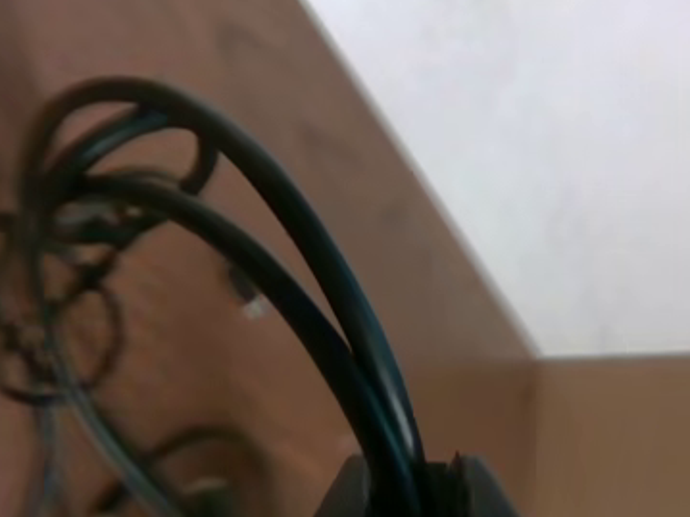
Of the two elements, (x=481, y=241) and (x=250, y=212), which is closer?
(x=250, y=212)

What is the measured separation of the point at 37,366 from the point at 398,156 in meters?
0.423

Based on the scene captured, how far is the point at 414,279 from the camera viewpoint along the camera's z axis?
0.658 meters

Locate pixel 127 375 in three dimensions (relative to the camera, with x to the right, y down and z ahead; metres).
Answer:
(-0.116, 0.064, 0.352)

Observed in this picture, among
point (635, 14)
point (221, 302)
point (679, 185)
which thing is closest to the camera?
point (221, 302)

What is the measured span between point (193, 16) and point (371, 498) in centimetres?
39.5

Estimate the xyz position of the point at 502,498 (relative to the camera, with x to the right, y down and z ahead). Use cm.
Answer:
(2.0, 3.0, 7.6)

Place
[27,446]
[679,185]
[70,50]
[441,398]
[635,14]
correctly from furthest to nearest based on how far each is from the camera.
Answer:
[441,398]
[679,185]
[635,14]
[70,50]
[27,446]

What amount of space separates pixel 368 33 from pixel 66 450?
40.1 centimetres

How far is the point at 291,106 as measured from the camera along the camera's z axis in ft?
1.628

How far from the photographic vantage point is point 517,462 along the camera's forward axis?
905 millimetres

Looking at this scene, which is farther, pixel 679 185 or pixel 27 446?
pixel 679 185

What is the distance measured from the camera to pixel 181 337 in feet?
1.267

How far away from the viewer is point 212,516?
1.296 feet

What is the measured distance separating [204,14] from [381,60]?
0.195m

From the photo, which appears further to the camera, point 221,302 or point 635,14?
point 635,14

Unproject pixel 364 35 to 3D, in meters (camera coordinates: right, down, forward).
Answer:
(0.019, -0.195, 0.552)

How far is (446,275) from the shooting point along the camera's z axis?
2.392 ft

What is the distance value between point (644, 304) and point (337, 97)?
54.3cm

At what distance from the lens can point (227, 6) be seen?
0.443m

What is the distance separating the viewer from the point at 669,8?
1.516 feet

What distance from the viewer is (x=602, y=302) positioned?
0.845m

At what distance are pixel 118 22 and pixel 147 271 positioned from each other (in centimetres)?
14.0
